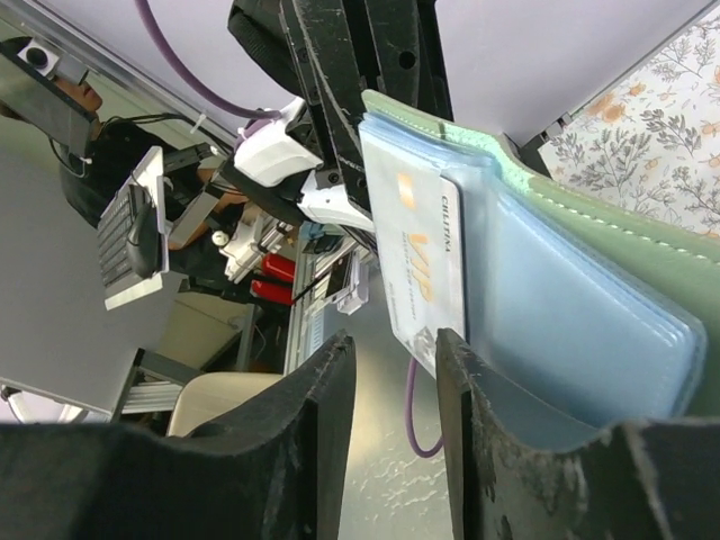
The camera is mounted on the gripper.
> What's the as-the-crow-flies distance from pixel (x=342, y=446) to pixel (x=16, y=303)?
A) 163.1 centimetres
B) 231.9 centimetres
B
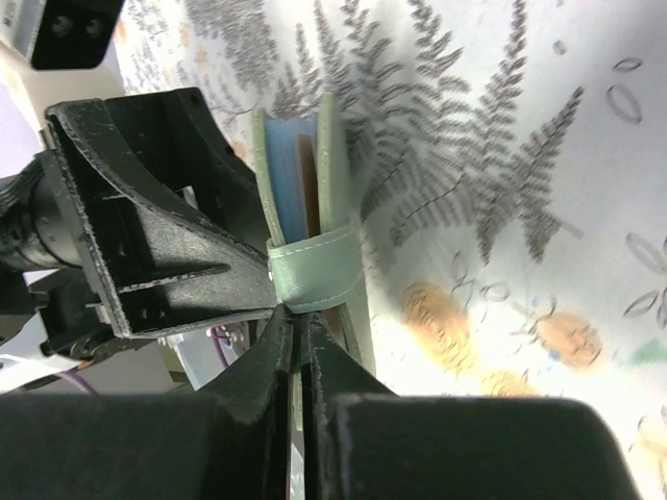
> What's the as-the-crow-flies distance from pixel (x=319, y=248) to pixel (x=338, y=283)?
1.3 centimetres
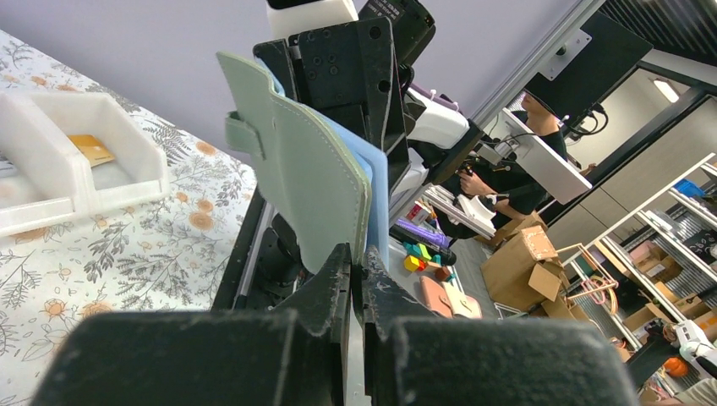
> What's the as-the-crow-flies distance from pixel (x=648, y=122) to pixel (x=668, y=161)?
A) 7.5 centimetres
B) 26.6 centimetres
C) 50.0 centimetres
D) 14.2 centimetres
C
